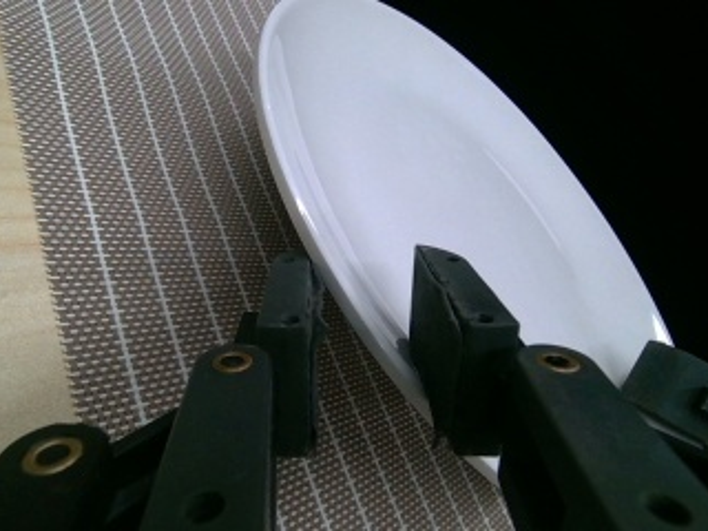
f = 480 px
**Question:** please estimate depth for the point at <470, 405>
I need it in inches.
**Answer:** 3.0 in

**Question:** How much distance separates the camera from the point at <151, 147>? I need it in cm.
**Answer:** 14.4 cm

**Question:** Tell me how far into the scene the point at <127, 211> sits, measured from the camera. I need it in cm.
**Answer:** 12.6 cm

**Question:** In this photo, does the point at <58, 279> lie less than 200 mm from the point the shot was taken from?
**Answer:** yes

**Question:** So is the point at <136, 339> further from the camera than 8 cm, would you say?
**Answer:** yes

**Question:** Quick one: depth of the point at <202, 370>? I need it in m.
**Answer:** 0.065 m

